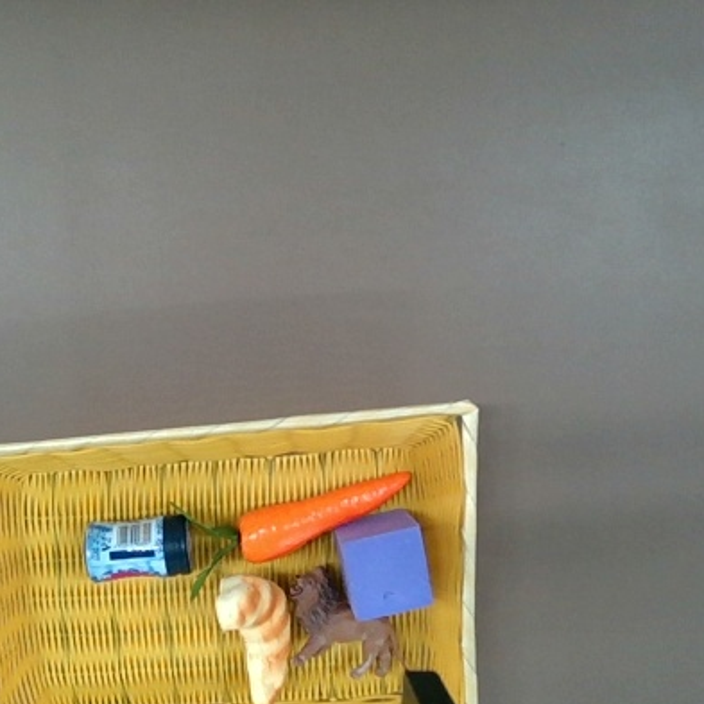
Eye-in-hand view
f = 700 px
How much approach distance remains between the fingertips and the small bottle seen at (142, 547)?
35.3 cm or so.

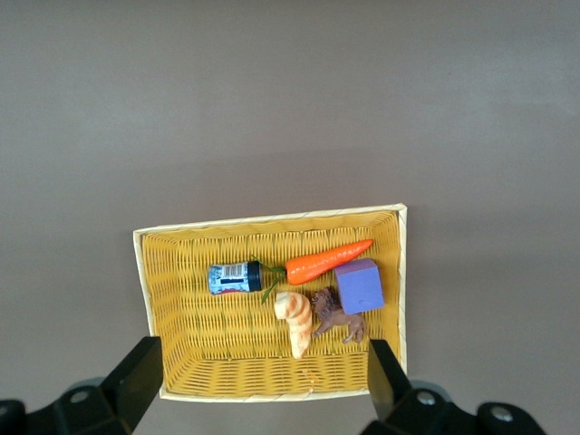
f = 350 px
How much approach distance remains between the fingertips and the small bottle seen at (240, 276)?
35.3 cm or so.

